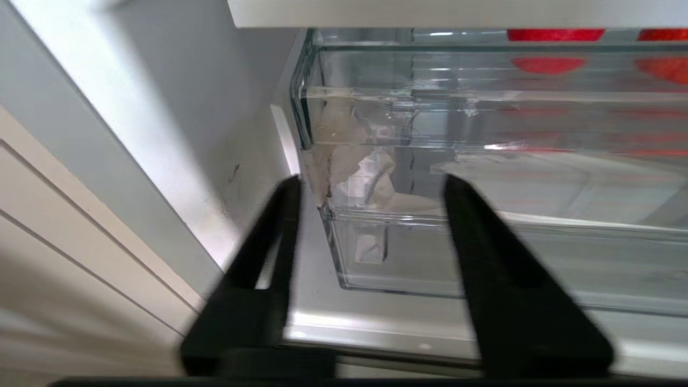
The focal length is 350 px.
Query: Along the viewing direction, how far away is point 454,362? Roughly is fine.
Result: approximately 25 centimetres
Query: Measure point 383,352 to point 454,362, straight line. Roughly is fine.
Result: approximately 5 centimetres
Query: Looking at this photo, what's the depth of point 383,352? Roughly is fine.
Result: approximately 26 centimetres
